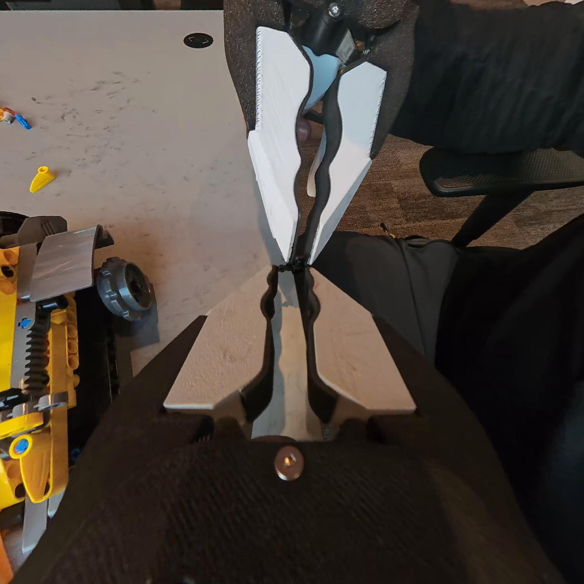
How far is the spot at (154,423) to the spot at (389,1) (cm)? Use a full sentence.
The spot at (389,1) lies at a distance from the spot at (154,423) of about 18.9 cm.
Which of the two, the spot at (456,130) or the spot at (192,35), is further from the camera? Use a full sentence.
Looking at the spot at (456,130) and the spot at (192,35), the one further back is the spot at (192,35).
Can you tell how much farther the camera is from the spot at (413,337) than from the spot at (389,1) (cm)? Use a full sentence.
Along the optical axis, the spot at (413,337) is offset behind the spot at (389,1) by 14.8 cm.
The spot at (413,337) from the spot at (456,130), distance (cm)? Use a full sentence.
The estimated distance from the spot at (456,130) to the spot at (413,337) is 21.6 cm.
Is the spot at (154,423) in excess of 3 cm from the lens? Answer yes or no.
yes
